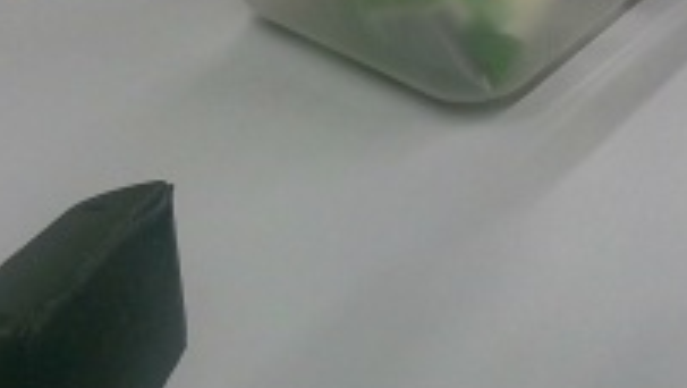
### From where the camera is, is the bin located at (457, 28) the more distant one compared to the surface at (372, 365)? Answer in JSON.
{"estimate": true}

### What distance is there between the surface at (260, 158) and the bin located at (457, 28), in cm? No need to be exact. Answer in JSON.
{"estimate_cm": 7}

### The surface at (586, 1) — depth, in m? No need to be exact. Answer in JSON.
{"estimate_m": 0.23}

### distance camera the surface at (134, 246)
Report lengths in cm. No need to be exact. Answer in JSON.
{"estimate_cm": 9}

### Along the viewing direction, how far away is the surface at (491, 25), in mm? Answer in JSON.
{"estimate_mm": 203}

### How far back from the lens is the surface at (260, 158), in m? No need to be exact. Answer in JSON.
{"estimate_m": 0.24}

